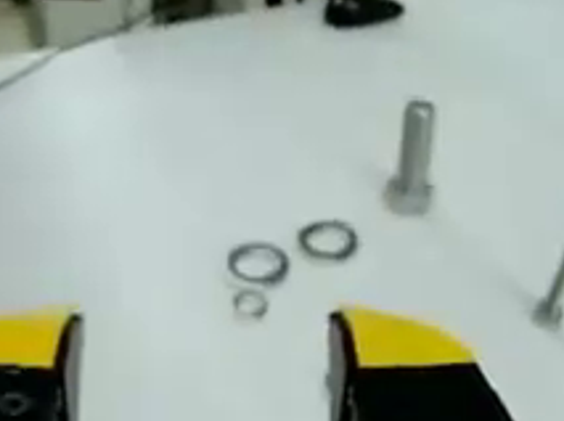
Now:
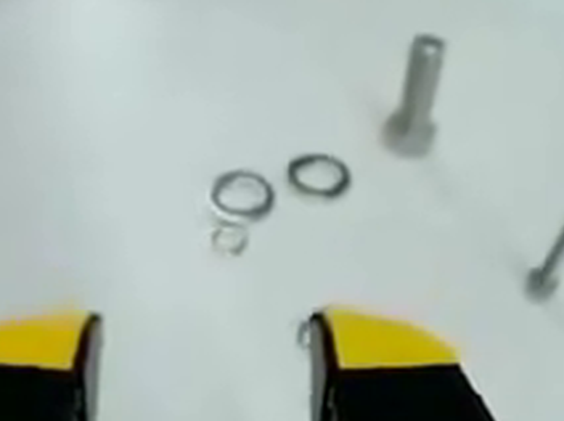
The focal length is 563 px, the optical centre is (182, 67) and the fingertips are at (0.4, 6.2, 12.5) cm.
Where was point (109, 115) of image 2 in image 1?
[121, 198]
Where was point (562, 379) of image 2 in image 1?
out of view
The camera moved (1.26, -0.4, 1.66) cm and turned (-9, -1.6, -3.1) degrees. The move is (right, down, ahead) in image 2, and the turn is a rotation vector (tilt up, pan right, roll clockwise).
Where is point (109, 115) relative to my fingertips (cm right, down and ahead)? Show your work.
Same point in image 1: (121, 198)
Lens distortion: too large to triangulate
Depth ≈ 34.7 cm
Right of the camera = (x - centre x) · depth / focal length = (109 - 182) · 34.7 / 563 = -4.5 cm
Down from the camera = (y - centre y) · depth / focal length = (115 - 67) · 34.7 / 563 = 3.0 cm
From the fingertips = (right, down, depth) - fingertips = (-4.5, 3.0, 34.7) - (0.4, 6.2, 12.5) = (-4.9, -3.2, 22.2) cm
If I closed now, would that point be between the fingertips? no
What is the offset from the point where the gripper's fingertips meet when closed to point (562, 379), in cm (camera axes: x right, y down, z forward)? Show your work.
Same point in image 1: out of view, so can't triangulate
Depth ≈ 16.8 cm
Right of the camera ≈ 15.9 cm
Down from the camera ≈ 13.0 cm
From the fingertips = (right, down, depth) - fingertips = (15.9, 13.0, 16.8) - (0.4, 6.2, 12.5) = (15.5, 6.8, 4.3) cm
If I closed now, would that point be between the fingertips? no
